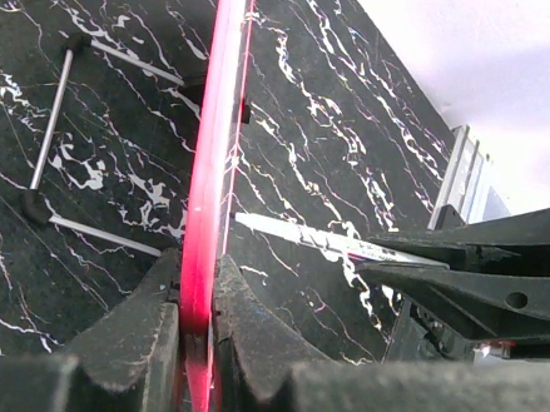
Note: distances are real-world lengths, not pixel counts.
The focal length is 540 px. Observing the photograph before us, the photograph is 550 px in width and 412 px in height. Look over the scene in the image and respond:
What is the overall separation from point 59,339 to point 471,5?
2.215 ft

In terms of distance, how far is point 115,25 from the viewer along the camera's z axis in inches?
16.95

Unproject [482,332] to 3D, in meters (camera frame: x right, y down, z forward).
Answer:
(0.112, 0.069, 0.313)

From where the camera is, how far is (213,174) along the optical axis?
106 mm

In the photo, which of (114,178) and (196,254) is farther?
(114,178)

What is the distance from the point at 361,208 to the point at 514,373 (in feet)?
1.873

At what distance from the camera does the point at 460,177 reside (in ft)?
2.617

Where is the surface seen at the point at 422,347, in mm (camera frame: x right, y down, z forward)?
(154, 150, 599)

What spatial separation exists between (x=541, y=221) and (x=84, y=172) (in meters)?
0.278

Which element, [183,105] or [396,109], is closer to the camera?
[183,105]

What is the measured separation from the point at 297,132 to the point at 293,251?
0.434ft

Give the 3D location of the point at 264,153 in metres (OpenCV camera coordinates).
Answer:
(-0.011, -0.050, 0.514)

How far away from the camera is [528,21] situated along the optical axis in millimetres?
737

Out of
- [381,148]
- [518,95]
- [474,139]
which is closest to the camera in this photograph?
[381,148]

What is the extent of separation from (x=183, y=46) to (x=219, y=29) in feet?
1.273

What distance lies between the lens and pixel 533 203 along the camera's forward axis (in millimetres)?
911

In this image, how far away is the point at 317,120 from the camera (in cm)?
59.5

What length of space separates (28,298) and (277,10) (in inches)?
17.14

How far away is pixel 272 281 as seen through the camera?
1.535 feet

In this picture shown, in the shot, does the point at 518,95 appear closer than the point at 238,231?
No

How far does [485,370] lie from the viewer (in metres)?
0.036

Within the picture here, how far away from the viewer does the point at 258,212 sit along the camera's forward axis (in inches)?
18.97

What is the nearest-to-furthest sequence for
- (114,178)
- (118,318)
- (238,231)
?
(118,318)
(114,178)
(238,231)
